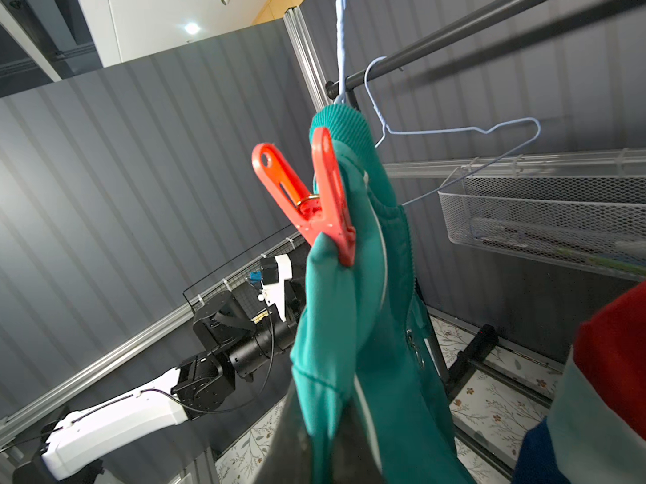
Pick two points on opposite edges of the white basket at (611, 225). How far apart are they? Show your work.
Physical size ≈ 13.7 cm
Edge pixels: (575, 268), (577, 176)
Size in pixels = √((577 - 575)² + (268 - 176)²) = 92 px
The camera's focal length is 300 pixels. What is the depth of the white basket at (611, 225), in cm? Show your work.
Depth = focal length · physical size / size in pixels = 300 · 13.7 / 92 = 44.7 cm
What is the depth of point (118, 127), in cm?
67.4
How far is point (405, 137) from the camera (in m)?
0.754
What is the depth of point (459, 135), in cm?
63.2
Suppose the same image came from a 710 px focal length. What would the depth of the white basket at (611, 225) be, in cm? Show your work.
Depth = focal length · physical size / size in pixels = 710 · 13.7 / 92 = 105.7 cm
